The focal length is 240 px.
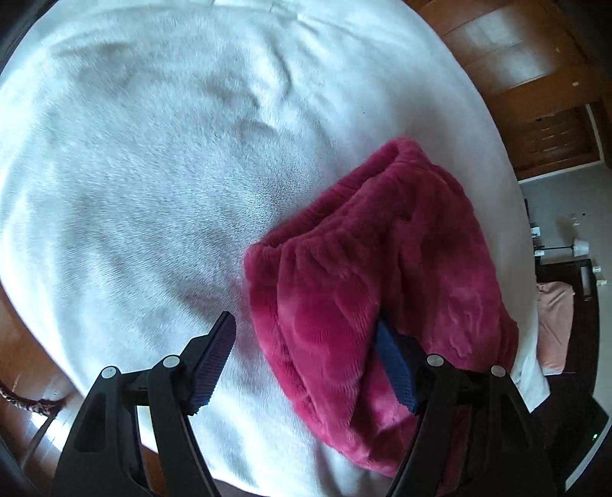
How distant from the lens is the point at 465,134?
0.704 ft

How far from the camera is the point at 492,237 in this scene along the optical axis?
8.78 inches

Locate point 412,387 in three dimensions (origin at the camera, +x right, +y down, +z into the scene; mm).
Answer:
(37, 45, 65)

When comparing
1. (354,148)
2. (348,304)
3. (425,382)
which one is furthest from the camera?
(354,148)

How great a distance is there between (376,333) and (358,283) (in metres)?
0.03

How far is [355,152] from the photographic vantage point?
15.3cm

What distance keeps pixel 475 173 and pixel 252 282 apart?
0.885 feet

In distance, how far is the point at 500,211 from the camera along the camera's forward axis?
0.24 m

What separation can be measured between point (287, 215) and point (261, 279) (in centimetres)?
4.1

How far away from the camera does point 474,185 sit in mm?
211

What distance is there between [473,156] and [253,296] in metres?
0.29

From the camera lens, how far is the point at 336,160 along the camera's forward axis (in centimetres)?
14.6

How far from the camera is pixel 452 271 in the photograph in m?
0.13

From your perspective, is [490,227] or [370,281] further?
[490,227]

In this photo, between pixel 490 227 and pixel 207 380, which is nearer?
pixel 207 380

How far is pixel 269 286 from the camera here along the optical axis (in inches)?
4.38

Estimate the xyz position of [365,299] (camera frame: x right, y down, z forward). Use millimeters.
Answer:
(26, 20, 98)

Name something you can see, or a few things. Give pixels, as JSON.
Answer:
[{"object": "white bed sheet", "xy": [152, 172]}, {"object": "pink cloth", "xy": [554, 321]}]
